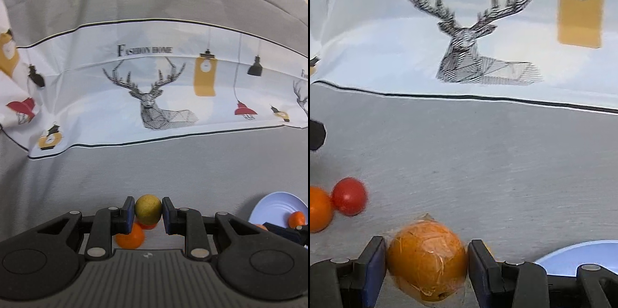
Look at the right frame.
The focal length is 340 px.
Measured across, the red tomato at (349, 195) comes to 3.1 cm.
